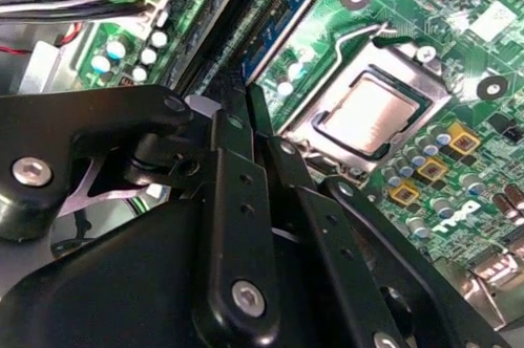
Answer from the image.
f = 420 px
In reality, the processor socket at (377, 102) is 5.5 cm wide.
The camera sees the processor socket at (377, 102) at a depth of 17.5 cm.
